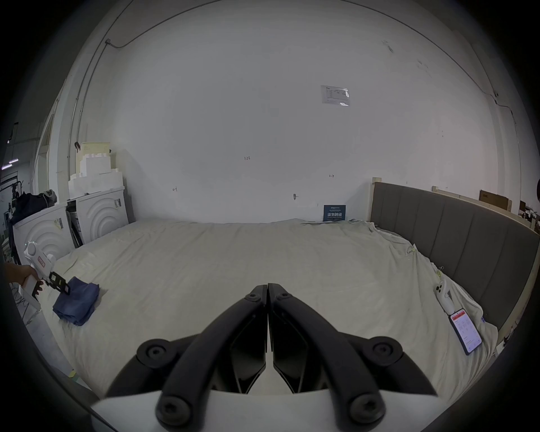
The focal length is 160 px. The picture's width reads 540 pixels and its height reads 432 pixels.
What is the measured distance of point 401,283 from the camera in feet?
1.276

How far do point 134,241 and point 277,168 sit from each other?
106.9 cm

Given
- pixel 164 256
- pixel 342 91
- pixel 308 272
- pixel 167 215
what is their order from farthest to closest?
pixel 167 215 → pixel 342 91 → pixel 164 256 → pixel 308 272

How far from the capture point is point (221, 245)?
0.756 metres

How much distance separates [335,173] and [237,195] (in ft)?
2.443

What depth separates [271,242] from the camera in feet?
2.585

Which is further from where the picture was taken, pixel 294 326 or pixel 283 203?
pixel 283 203

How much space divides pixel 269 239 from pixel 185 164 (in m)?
0.910

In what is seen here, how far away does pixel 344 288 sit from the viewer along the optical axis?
1.426 feet

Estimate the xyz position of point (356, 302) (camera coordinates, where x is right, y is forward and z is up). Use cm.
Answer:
(24.4, 37.1, -24.5)

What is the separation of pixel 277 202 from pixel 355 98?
3.426 ft

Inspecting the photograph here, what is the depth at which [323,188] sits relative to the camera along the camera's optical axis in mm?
1114

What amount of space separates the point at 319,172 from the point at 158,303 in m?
1.154

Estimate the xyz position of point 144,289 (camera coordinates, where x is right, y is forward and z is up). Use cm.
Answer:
(-42.9, 39.5, -25.0)

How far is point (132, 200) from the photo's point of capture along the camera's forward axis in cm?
123.2

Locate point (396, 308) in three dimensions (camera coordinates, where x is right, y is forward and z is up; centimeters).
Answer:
(35.7, 30.9, -25.9)

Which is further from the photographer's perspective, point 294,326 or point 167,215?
point 167,215

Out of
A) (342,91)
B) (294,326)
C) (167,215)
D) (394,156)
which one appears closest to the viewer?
(294,326)

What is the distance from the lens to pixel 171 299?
15.21 inches

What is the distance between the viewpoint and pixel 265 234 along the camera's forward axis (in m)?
0.884

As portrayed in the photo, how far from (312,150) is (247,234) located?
728mm

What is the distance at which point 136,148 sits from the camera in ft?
3.581
